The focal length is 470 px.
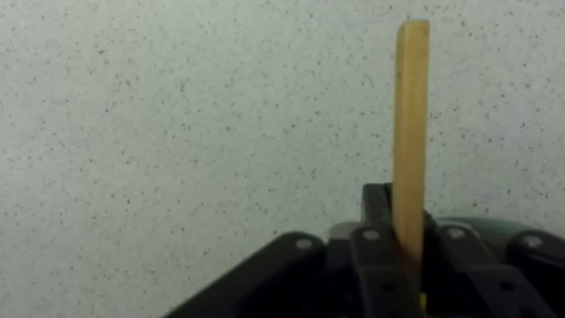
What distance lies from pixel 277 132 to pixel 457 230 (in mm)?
134

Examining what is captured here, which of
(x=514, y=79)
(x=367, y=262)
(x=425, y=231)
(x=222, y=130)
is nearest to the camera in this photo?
(x=367, y=262)

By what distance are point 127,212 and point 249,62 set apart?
0.369ft

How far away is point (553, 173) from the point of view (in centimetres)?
22.4

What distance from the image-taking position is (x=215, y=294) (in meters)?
0.103

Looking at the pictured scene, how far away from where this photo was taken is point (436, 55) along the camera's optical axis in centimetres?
22.3

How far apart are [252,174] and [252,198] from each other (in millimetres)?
14

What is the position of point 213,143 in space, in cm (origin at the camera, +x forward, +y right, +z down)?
(25.4, -3.7, -0.8)

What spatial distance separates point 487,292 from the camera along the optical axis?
0.309 feet

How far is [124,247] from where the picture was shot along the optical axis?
0.910 ft

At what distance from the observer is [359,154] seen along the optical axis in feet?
0.787

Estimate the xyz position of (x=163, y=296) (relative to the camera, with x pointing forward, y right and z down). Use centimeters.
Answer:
(27.9, -7.0, 8.1)

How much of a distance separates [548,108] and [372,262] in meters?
0.158

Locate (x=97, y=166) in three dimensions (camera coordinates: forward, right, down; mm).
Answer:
(269, -105, 4)

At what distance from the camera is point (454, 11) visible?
218 millimetres

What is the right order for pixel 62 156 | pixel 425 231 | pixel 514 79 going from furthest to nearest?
pixel 62 156
pixel 514 79
pixel 425 231

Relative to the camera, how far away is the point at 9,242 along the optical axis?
11.44 inches

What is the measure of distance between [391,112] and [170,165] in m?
0.123

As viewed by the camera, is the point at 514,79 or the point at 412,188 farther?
the point at 514,79

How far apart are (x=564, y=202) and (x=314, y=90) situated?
135 mm

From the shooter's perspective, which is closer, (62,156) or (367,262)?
(367,262)

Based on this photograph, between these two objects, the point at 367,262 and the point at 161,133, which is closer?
the point at 367,262

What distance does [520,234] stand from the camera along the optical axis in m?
0.123
